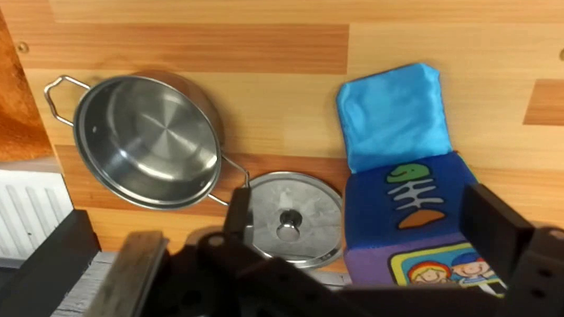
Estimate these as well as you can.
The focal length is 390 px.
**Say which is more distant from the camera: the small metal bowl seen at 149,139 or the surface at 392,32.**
The small metal bowl seen at 149,139 is the more distant one.

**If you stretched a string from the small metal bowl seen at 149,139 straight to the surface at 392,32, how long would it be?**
They're about 19.0 cm apart.

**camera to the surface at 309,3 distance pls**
Close to 23.7 cm.

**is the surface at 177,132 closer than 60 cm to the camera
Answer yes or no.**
yes

